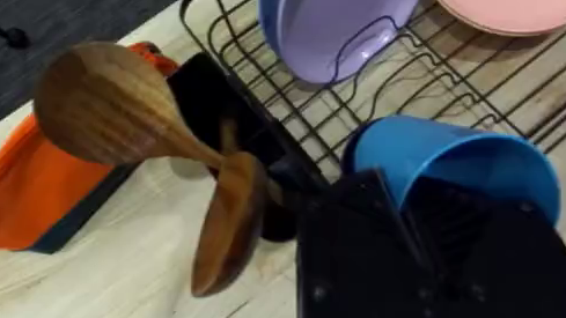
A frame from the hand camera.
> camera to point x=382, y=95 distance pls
It's roughly 43.7 cm from the lens.
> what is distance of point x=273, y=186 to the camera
Looks like 32.8 cm.
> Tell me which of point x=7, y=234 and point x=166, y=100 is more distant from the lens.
The more distant is point x=7, y=234.
